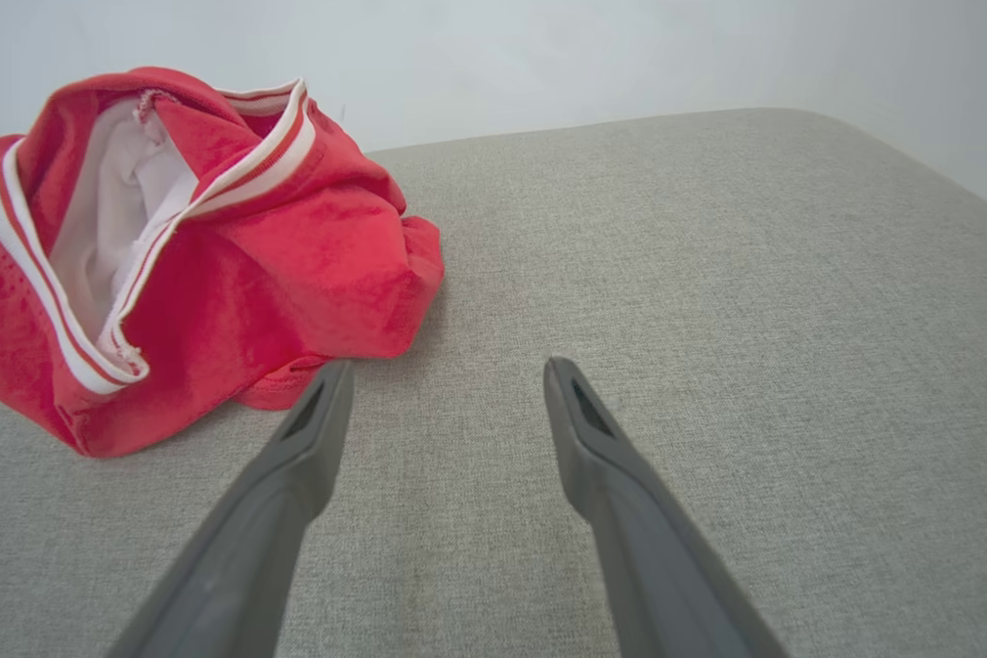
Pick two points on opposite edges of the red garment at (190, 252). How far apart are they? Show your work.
Actual span ≈ 12.8 cm
Edge pixels: (138, 70), (233, 397)
Apparent span = √((233 - 138)² + (397 - 70)²) = 341 px
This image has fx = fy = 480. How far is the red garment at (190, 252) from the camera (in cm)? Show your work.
Depth = focal length · actual span / apparent span = 480 · 12.8 / 341 = 18.0 cm
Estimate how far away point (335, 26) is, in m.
0.52
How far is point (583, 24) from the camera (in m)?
0.52
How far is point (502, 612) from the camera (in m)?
0.15
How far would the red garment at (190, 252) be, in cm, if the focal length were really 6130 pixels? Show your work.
Depth = focal length · actual span / apparent span = 6130 · 12.8 / 341 = 230.1 cm
